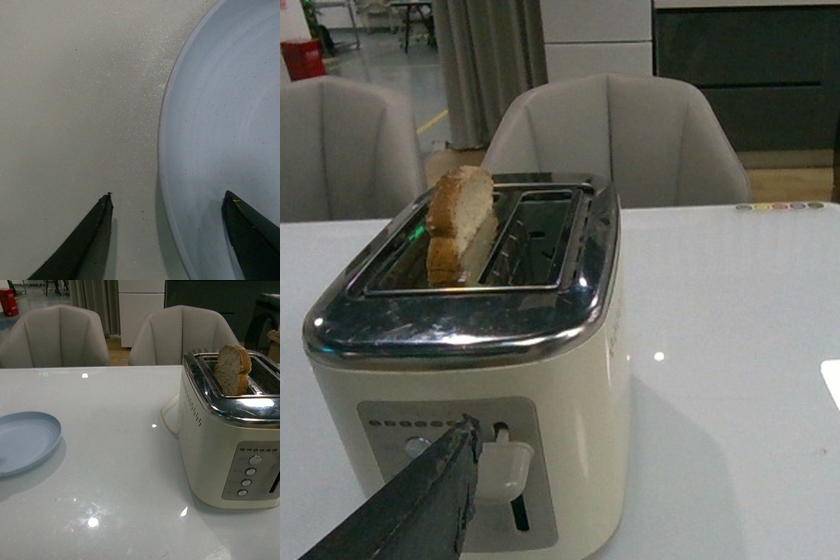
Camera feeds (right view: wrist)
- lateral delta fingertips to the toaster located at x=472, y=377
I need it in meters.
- Best guess: 0.085m to the left.
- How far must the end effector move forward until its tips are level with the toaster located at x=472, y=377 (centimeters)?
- Estimated 12.5cm.
